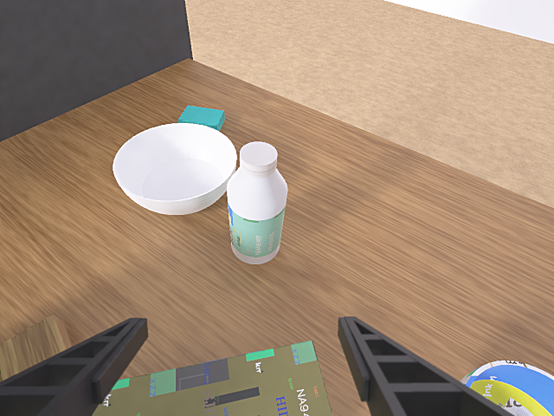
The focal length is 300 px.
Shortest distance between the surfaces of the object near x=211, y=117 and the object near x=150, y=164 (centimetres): 5
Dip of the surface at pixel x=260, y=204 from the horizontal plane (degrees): 61
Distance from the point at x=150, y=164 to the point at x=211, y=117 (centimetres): 13
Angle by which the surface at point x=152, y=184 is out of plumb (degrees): 90
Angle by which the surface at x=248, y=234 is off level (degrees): 90
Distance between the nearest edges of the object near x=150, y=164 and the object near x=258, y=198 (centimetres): 3
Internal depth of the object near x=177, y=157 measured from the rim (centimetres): 4
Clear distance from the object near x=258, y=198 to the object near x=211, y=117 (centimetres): 18
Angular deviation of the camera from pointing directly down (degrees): 40
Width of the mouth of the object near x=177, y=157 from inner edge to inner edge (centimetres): 13
